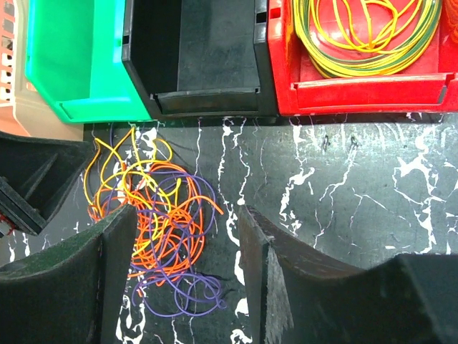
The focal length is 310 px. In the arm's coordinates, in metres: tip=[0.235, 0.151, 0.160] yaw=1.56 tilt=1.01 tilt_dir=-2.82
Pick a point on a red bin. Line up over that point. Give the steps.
Red bin: pixel (434, 87)
Spot straight below the gripper: (266, 202)
Error right in the image ~ 0.120 m
Error up in the image ~ 0.074 m
Image right, in the arm's axes = (cos(yaw), sin(yaw)) = (cos(1.56), sin(1.56)) = (0.011, 1.000)
Image up, in the arm's axes = (-sin(yaw), cos(yaw)) = (-1.000, 0.011)
Move = error right * image right + error up * image up = 0.120 * (0.011, 1.000) + 0.074 * (-1.000, 0.011) = (-0.073, 0.121) m
Target = tip + move = (0.235, 0.151) + (-0.073, 0.121) = (0.162, 0.272) m
Distance to move = sqrt((-0.073)**2 + 0.121**2) = 0.141 m
Lined up before the move (within 0.02 m)? 0.141 >= 0.02, so no
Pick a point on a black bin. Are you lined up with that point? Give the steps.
Black bin: pixel (195, 57)
Spot straight below the gripper: (266, 202)
Error right in the image ~ -0.067 m
Error up in the image ~ 0.143 m
Image right, in the arm's axes = (cos(yaw), sin(yaw)) = (cos(1.56), sin(1.56)) = (0.011, 1.000)
Image up, in the arm's axes = (-sin(yaw), cos(yaw)) = (-1.000, 0.011)
Move = error right * image right + error up * image up = -0.067 * (0.011, 1.000) + 0.143 * (-1.000, 0.011) = (-0.144, -0.065) m
Target = tip + move = (0.235, 0.151) + (-0.144, -0.065) = (0.091, 0.086) m
Distance to move = sqrt((-0.144)**2 + (-0.065)**2) = 0.158 m
Lined up (within 0.02 m)? 0.158 >= 0.02, so no
